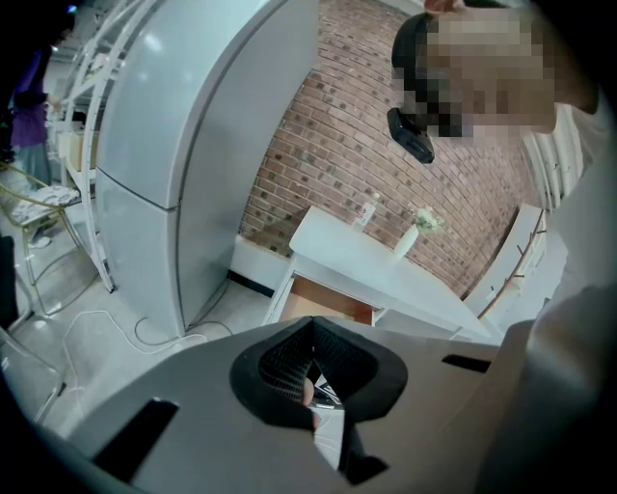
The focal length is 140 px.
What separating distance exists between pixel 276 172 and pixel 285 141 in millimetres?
174

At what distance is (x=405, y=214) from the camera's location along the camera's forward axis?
0.79m

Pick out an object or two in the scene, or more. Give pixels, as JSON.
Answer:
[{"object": "grey refrigerator", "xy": [182, 146]}]

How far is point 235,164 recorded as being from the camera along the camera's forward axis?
1.495 feet

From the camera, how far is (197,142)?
0.24 meters

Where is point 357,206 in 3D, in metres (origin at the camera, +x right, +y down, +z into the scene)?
(0.269, -0.220, 0.794)

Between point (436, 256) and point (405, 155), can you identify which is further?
point (436, 256)

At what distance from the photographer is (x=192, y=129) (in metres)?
0.20

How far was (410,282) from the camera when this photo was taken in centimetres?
47.8

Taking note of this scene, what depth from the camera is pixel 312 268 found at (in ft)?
1.13

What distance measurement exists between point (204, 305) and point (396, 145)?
1436mm

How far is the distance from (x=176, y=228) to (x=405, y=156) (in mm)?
1058

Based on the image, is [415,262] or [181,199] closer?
[181,199]

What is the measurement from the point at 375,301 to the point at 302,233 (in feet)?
0.87

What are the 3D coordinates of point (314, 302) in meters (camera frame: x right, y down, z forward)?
(0.017, 0.189, 0.466)

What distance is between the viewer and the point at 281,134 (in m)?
0.66

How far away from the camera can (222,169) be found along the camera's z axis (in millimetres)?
396
